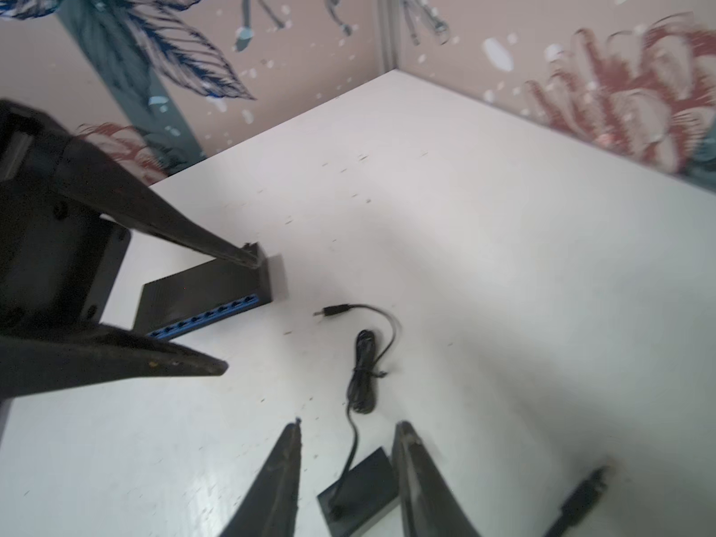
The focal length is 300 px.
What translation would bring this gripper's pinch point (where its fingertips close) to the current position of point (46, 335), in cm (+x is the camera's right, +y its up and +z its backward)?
(-11.4, 2.5, -1.6)

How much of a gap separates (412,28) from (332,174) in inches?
15.30

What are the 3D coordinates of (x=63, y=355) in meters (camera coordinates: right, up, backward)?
(-0.107, -0.029, -0.105)

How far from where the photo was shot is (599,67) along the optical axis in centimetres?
37.5

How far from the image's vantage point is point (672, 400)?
209 mm

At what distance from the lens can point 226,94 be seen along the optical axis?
577mm

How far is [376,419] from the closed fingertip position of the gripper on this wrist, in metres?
0.151

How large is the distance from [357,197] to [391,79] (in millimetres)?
355

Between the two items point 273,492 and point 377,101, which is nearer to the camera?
point 273,492

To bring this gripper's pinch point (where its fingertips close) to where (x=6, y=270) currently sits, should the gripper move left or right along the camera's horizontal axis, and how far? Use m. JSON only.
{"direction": "left", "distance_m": 0.116}

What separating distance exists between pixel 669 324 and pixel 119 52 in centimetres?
76.1

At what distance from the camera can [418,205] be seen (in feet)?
1.220

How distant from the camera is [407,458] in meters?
0.078

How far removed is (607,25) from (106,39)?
0.695 meters

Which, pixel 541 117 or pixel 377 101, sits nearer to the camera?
pixel 541 117

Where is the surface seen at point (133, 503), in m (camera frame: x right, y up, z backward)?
(-0.173, -0.169, -0.227)

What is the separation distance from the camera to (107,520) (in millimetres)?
224

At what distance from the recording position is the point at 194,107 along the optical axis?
1.845 ft

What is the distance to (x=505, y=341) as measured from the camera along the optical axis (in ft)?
0.828

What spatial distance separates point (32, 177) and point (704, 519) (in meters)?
0.354

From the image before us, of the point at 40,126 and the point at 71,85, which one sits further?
the point at 71,85

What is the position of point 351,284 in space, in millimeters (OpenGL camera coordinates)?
(-7, -16, -316)

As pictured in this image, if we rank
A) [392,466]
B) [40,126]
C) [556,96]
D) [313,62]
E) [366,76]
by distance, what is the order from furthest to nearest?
1. [366,76]
2. [313,62]
3. [556,96]
4. [392,466]
5. [40,126]

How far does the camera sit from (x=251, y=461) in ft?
0.757

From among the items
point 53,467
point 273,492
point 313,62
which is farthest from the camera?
point 313,62

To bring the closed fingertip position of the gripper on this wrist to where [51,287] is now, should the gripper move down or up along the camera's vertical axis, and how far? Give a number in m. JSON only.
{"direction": "up", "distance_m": 0.041}

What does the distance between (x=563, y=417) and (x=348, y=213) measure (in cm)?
28.3
